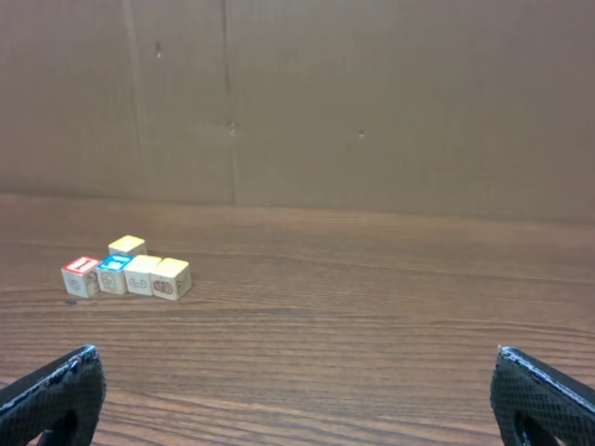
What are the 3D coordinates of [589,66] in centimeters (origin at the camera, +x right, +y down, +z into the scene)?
(37.2, -20.0, 50.8)

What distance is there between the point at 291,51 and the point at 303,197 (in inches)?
8.36

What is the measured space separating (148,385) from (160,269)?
0.131 meters

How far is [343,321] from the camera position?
393 mm

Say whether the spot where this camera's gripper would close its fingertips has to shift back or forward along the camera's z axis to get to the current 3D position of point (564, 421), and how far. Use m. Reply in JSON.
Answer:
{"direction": "back", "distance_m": 0.025}

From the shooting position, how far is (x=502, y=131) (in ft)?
1.821

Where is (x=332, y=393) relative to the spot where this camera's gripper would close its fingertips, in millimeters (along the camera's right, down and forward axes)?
(28, 99, 220)

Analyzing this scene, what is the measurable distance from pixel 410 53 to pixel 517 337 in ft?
1.204

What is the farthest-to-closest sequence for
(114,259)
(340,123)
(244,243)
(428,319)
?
(340,123), (244,243), (114,259), (428,319)

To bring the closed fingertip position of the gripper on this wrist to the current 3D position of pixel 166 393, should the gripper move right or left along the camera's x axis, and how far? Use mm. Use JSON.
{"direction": "left", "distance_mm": 102}

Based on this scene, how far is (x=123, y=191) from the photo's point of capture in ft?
2.176

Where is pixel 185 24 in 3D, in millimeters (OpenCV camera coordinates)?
(-153, -270, 541)

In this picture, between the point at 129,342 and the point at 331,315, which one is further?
the point at 331,315

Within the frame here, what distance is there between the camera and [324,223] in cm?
59.1

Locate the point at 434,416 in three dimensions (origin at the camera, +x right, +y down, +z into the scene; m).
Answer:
(0.101, 0.143, 0.296)

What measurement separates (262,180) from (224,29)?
0.218 meters

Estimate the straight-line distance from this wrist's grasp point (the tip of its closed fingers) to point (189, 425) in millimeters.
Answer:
236

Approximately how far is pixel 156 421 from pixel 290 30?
1.559 feet

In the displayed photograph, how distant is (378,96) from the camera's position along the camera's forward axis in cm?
55.3

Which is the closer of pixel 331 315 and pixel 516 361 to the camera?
pixel 516 361

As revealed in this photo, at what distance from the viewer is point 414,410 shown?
301mm

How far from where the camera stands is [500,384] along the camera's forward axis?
9.2cm

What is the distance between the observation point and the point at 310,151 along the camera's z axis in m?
0.597

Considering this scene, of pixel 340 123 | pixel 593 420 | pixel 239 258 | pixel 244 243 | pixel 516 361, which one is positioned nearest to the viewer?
pixel 593 420

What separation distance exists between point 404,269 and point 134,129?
448 mm

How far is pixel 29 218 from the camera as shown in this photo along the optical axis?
0.597 m

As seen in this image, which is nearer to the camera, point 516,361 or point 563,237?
point 516,361
